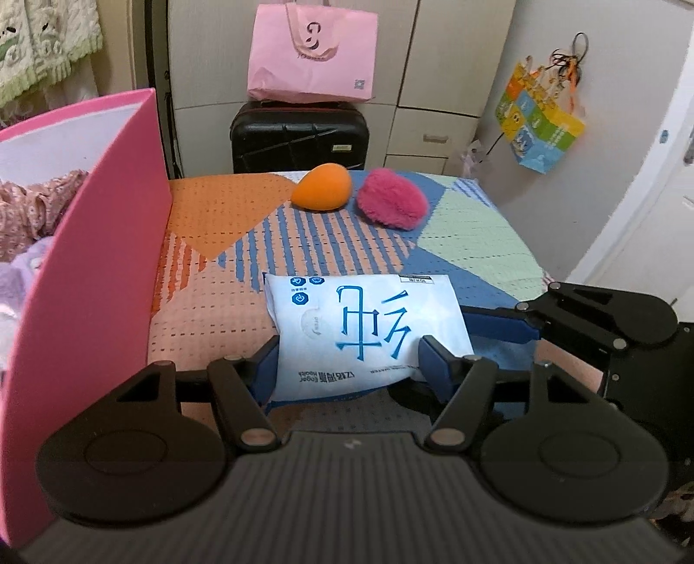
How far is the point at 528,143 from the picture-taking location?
0.68m

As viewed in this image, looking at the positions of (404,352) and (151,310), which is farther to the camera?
(151,310)

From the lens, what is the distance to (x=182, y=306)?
19.5 cm

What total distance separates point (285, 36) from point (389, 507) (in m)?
0.86

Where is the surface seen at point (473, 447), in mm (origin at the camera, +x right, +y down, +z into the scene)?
(25, 37, 56)

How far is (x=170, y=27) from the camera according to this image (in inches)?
22.97

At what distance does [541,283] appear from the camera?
263 mm

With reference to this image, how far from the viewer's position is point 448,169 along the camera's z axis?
3.795 ft

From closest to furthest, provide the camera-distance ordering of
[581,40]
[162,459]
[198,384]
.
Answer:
[162,459] < [198,384] < [581,40]

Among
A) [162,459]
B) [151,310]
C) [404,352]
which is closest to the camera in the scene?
[162,459]

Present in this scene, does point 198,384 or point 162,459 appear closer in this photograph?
point 162,459

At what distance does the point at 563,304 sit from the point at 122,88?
1.21m

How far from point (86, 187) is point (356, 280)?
14.0 centimetres

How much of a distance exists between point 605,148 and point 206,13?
105.2 cm

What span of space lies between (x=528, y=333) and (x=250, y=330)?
0.16m

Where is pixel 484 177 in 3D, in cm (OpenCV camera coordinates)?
(48.6, -32.8, 107.8)

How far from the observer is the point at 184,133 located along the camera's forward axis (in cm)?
83.8

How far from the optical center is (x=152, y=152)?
0.635 feet

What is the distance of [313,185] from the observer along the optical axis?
10.30 inches

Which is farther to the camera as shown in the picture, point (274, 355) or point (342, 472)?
point (274, 355)

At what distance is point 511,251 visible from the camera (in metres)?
0.29

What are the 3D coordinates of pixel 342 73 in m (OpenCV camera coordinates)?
(-0.021, -0.482, 0.700)

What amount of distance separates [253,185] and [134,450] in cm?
27.6
